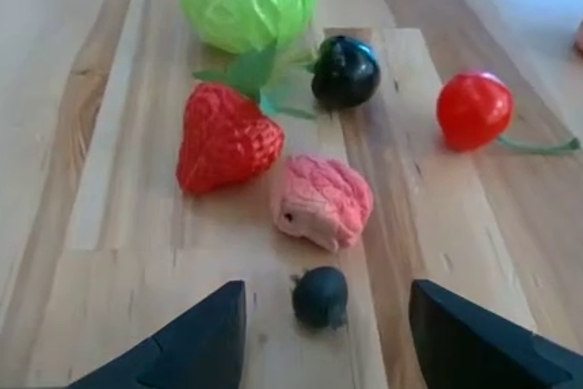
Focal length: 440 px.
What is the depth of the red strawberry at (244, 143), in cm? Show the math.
Real size ~ 2.8 cm
Edges: (184, 135), (280, 149)
Apparent size = sqrt((280 - 184)**2 + (149 - 135)**2) = 97 px
Depth = focal length * real size / apparent size = 440 * 2.8 / 97 = 12.7 cm
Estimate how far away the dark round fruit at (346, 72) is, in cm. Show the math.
Real size ~ 2.4 cm
Edges: (346, 37), (346, 107)
Apparent size = 107 - 37 = 70 px
Depth = focal length * real size / apparent size = 440 * 2.4 / 70 = 15.1 cm
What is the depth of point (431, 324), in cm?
9.3
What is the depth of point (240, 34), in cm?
15.8
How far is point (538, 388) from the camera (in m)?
0.06
